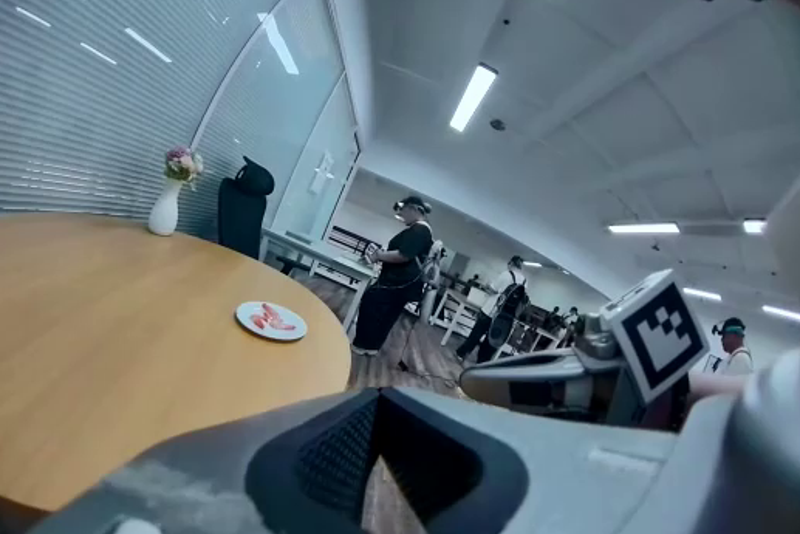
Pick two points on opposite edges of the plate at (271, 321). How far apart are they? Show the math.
Real size ≈ 15.6 cm
Edges: (235, 309), (306, 333)
Size in the image = √((306 − 235)² + (333 − 309)²) = 75 px
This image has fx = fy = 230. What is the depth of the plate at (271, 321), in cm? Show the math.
Distance from the camera = focal length × real size ÷ size in the image = 230 × 15.6 ÷ 75 = 47.8 cm
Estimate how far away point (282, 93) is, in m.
1.27
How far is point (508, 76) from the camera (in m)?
2.10
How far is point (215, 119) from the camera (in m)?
0.91
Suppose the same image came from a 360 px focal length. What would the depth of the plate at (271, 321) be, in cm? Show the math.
Distance from the camera = focal length × real size ÷ size in the image = 360 × 15.6 ÷ 75 = 74.9 cm
